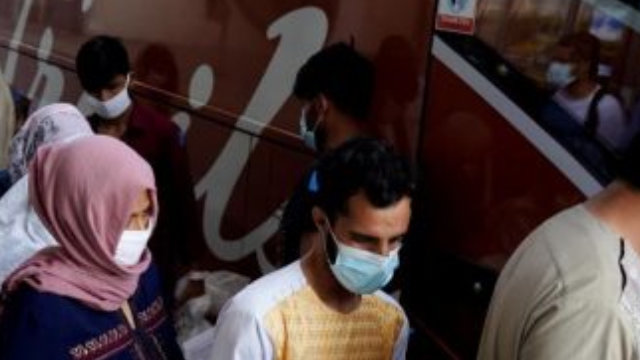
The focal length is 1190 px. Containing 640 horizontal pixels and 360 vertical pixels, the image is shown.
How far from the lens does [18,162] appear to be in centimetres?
454

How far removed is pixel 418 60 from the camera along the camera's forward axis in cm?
369

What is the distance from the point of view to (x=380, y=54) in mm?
3896

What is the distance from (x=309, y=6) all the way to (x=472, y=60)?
1072 millimetres

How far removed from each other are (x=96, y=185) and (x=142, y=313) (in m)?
0.38

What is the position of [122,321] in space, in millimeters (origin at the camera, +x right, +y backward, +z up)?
(-452, -2829, -325)

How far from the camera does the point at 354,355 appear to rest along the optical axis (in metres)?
2.79

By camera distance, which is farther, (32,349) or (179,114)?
(179,114)

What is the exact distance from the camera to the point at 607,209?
2.19m

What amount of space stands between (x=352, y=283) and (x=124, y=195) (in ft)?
1.81

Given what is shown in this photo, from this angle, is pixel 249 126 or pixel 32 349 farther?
pixel 249 126

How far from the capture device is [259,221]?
15.5 feet

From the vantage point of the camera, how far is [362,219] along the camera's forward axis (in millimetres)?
2672

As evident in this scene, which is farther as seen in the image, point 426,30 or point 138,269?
point 426,30

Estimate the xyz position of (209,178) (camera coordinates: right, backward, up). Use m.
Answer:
(-0.46, -5.10, 0.01)

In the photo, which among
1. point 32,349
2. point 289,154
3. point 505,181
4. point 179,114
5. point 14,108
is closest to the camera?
point 32,349

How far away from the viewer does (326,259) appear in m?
2.74

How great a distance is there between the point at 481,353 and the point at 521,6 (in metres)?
1.29

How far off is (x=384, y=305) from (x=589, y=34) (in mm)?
881

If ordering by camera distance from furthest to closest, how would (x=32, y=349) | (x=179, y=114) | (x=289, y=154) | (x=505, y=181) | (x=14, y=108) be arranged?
(x=14, y=108)
(x=179, y=114)
(x=289, y=154)
(x=505, y=181)
(x=32, y=349)

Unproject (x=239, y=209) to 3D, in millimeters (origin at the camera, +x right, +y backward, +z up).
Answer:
(-319, -4863, -119)

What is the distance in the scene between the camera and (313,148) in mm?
4055

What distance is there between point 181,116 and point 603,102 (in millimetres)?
2701
